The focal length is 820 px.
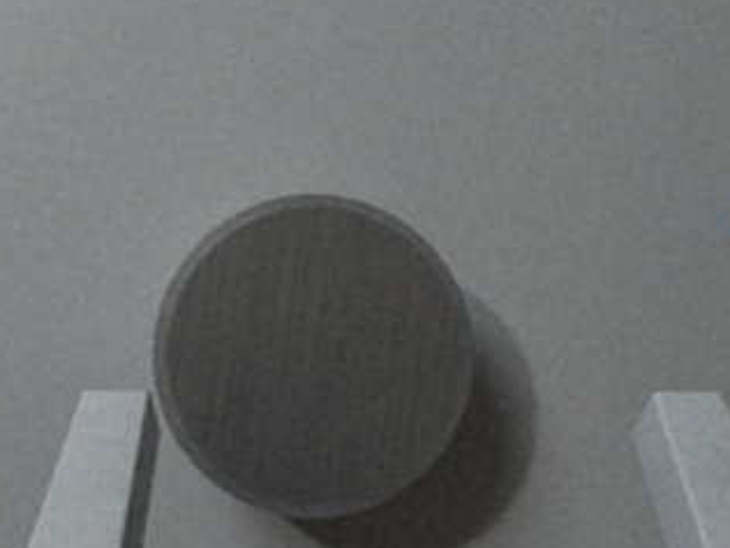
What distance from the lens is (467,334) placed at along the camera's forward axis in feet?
0.724

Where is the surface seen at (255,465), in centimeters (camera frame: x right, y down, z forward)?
(-2.8, 4.9, 20.8)

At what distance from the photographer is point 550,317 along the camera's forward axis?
0.258 metres

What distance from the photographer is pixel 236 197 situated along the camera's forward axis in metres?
0.247

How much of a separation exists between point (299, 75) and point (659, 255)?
0.126 metres

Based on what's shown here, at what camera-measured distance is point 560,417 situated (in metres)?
0.256

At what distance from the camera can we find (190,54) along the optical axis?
248 millimetres

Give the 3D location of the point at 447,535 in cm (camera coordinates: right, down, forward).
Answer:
(2.4, 7.8, 24.9)

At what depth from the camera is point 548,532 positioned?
9.97 inches

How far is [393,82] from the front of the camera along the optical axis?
25.6 cm

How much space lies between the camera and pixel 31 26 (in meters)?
0.242

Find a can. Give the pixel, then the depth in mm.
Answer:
(313, 354), 212 mm
